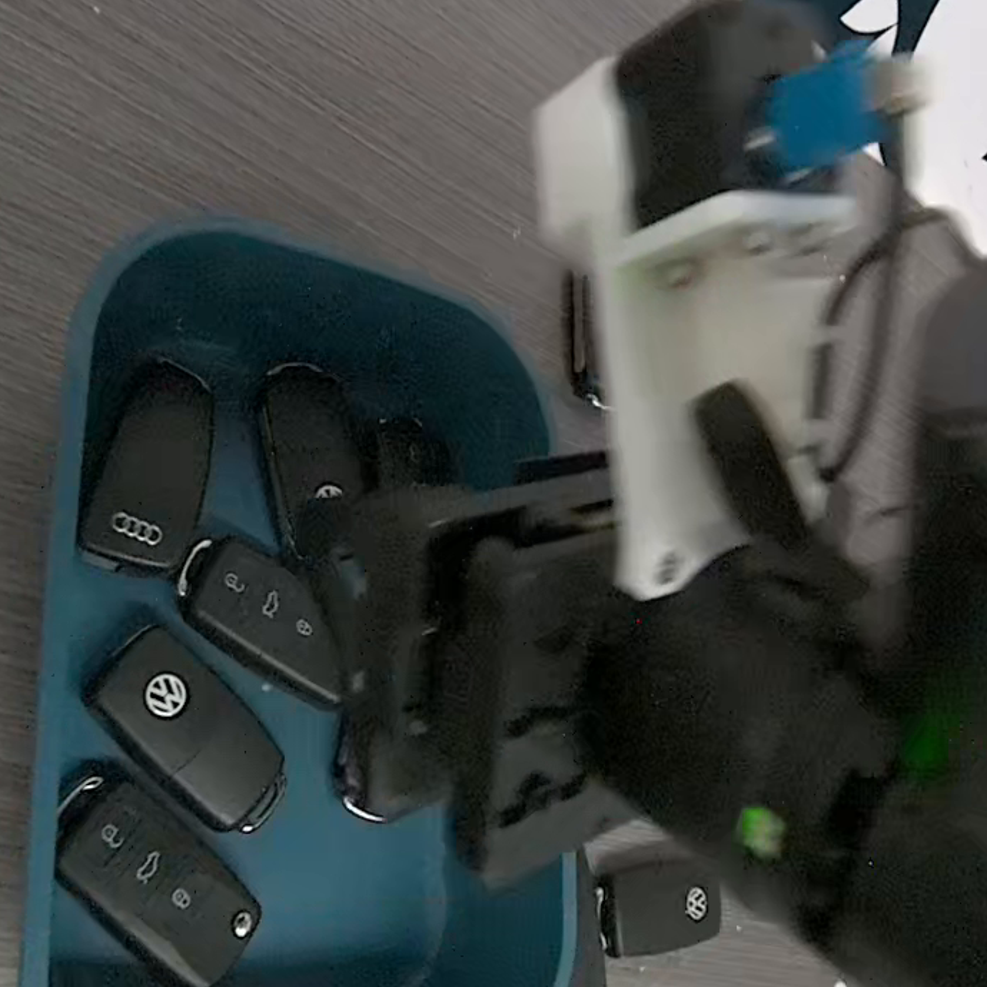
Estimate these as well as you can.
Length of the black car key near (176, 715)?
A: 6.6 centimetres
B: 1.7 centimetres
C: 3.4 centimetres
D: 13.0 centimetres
A: 6.6 centimetres
